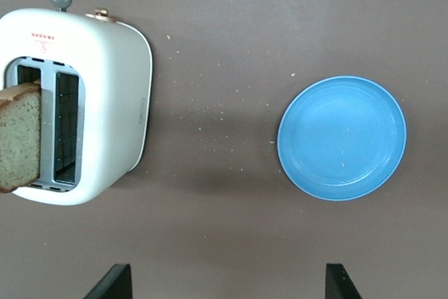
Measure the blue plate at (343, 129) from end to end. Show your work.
Physical size ~ 19.8 cm
Endpoints: (277, 138), (406, 138)
Apparent size = 406 - 277 = 129 px
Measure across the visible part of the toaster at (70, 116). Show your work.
Physical size ~ 21.6 cm
Endpoints: (70, 13), (70, 205)
Apparent size = 205 - 13 = 192 px
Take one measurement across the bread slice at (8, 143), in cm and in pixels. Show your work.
Physical size ~ 10.6 cm
Endpoints: (8, 87), (8, 191)
Apparent size = 191 - 87 = 104 px
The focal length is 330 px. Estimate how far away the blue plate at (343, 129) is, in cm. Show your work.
Distance = focal length * physical size / apparent size = 330 * 19.8 / 129 = 50.7 cm
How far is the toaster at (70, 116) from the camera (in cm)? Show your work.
Distance = focal length * physical size / apparent size = 330 * 21.6 / 192 = 37.1 cm
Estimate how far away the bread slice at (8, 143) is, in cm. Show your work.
Distance = focal length * physical size / apparent size = 330 * 10.6 / 104 = 33.6 cm
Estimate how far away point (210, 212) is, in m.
0.566
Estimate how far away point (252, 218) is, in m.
0.568
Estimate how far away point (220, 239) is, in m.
0.579
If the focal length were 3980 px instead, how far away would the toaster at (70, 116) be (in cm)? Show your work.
Distance = focal length * physical size / apparent size = 3980 * 21.6 / 192 = 447.8 cm
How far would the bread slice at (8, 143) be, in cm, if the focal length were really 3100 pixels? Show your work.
Distance = focal length * physical size / apparent size = 3100 * 10.6 / 104 = 316.0 cm
